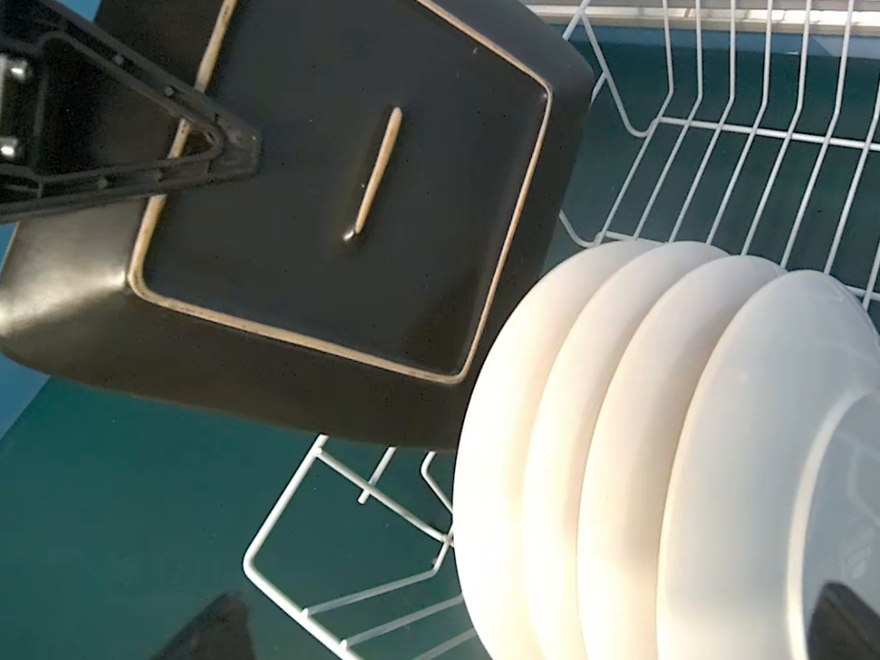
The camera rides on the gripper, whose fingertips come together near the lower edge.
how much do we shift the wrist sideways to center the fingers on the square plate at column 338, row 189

Left by 6.6 centimeters.

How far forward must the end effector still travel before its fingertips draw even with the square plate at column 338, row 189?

Approximately 16.2 centimeters.

